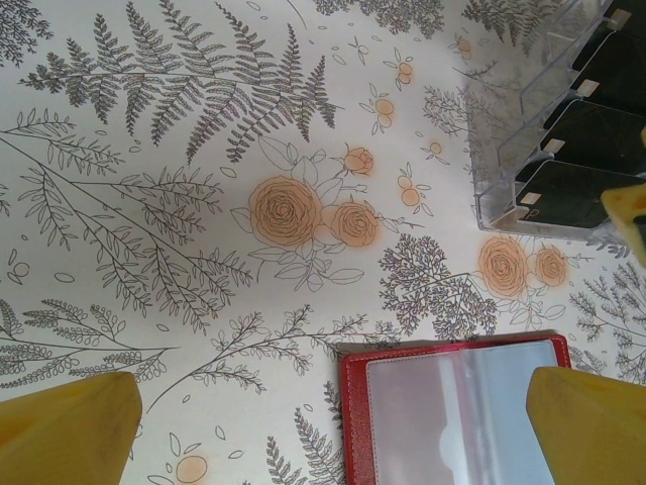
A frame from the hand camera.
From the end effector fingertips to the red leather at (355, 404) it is 11 centimeters.
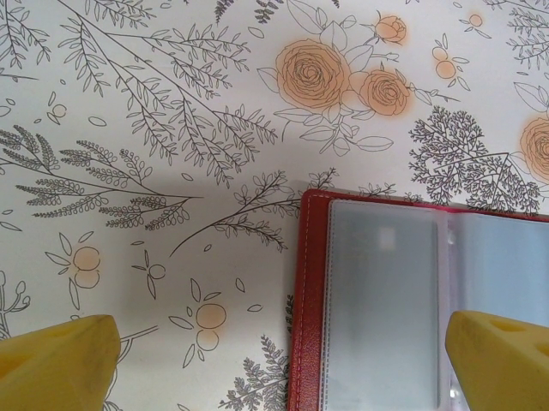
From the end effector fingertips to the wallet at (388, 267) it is 8 centimeters.
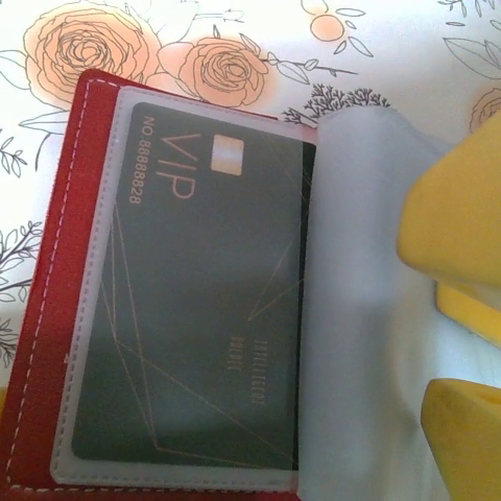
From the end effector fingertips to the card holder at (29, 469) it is 4 centimeters.
